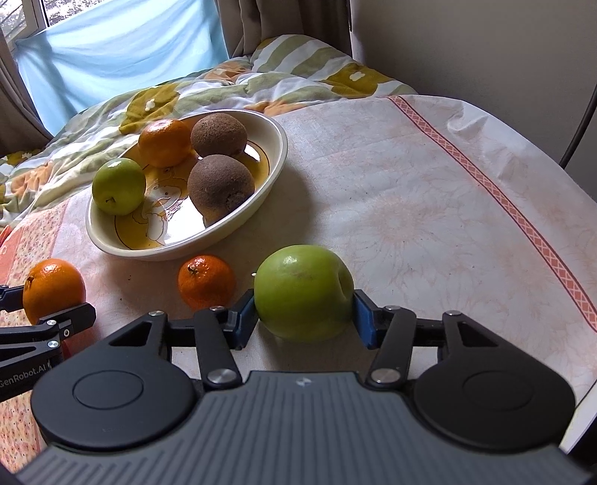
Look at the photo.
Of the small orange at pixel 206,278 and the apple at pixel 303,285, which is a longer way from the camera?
the small orange
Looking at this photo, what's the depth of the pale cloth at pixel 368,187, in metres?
0.232 m
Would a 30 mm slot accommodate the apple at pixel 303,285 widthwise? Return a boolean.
false
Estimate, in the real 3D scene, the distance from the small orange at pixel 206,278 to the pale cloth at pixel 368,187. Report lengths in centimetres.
15.1 cm
